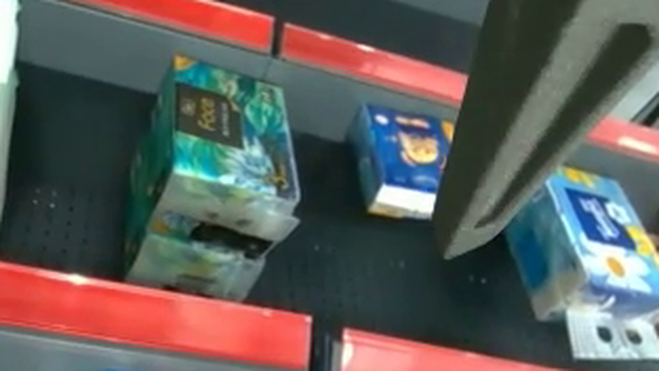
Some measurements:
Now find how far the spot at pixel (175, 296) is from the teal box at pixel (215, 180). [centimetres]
Around 17.9 cm.
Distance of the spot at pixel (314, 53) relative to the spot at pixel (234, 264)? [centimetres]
Around 24.5 cm.
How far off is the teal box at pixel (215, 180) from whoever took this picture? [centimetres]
Around 62.5 cm.
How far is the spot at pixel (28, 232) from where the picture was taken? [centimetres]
Around 76.3 cm.
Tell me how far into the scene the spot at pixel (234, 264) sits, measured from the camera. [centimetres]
Around 68.3 cm.
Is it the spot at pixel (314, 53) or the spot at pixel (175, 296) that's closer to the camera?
The spot at pixel (175, 296).
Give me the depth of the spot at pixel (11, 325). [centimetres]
Around 41.8 cm.
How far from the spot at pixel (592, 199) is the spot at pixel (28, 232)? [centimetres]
Around 65.3 cm.
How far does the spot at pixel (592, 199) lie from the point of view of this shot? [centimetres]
Around 85.0 cm.
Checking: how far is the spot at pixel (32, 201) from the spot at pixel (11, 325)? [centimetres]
Around 40.5 cm.
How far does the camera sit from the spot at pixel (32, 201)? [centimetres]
Around 78.7 cm.
